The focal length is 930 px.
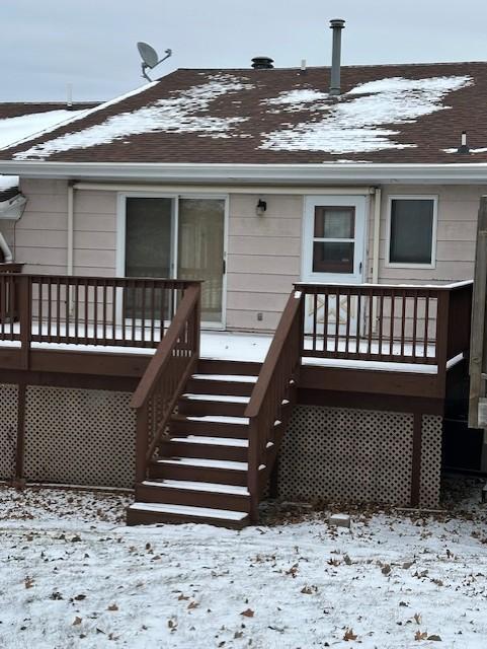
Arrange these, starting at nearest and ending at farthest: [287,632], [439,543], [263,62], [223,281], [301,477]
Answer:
[287,632] < [439,543] < [301,477] < [223,281] < [263,62]

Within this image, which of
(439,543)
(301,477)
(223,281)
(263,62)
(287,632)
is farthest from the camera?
(263,62)

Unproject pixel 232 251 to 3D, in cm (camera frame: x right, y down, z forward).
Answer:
(-15, -97, 1242)

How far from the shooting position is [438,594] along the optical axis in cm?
682

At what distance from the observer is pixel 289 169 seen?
11.5 meters

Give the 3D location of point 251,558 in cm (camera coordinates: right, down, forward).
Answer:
(7, 191, 762)

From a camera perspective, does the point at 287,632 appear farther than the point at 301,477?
No

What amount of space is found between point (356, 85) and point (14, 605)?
10647mm

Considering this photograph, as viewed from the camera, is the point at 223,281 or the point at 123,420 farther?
the point at 223,281

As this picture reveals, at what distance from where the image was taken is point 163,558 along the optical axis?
7.52 metres

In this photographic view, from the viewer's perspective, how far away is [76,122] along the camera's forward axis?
14336 millimetres

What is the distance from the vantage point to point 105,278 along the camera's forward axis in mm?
10320

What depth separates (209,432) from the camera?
31.3 ft

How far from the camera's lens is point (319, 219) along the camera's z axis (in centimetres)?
1209

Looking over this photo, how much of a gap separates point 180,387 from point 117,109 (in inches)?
259

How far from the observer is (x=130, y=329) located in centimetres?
1217

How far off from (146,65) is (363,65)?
421cm

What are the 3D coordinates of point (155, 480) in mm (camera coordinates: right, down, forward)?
(-864, 1524, 9133)

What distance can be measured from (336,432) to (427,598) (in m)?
3.50

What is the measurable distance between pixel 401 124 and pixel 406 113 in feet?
1.82

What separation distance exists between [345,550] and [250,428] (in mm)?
1422

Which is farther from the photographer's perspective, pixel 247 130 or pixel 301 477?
pixel 247 130

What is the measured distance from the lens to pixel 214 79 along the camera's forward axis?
16.0 metres
